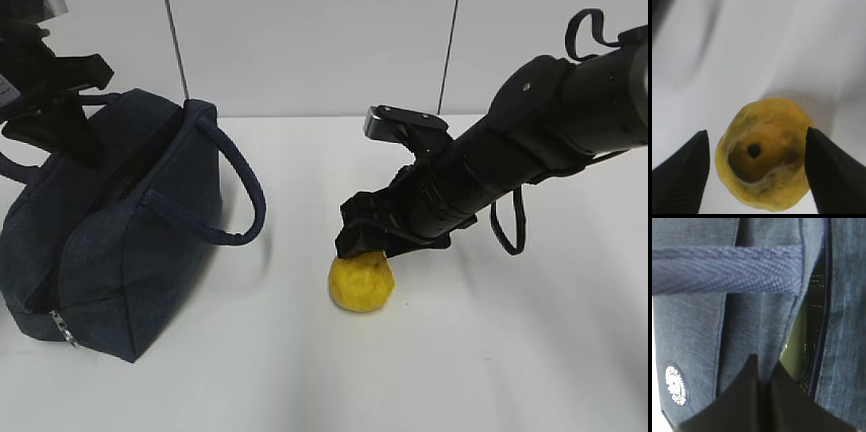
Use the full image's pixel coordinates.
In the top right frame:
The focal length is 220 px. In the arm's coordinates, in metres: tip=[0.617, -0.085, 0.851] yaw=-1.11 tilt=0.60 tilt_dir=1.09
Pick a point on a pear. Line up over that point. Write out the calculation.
Pear: pixel (764, 156)
Where the gripper would land: (756, 144)
Gap right in the image ~ 0.012 m
Gap up in the image ~ -0.001 m
Image right, in the arm's axes = (cos(yaw), sin(yaw)) = (cos(-1.11), sin(-1.11)) = (0.445, -0.896)
Image up, in the arm's axes = (-sin(yaw), cos(yaw)) = (0.896, 0.445)
Move = gap right * image right + gap up * image up = 0.012 * (0.445, -0.896) + (-0.001) * (0.896, 0.445) = (0.004, -0.011) m
New position = tip + move = (0.617, -0.085) + (0.004, -0.011) = (0.621, -0.096) m
Length of the move = sqrt(0.004**2 + (-0.011)**2) = 0.012 m
Lined up before moving (within 0.02 m)? 0.012 < 0.02, so yes
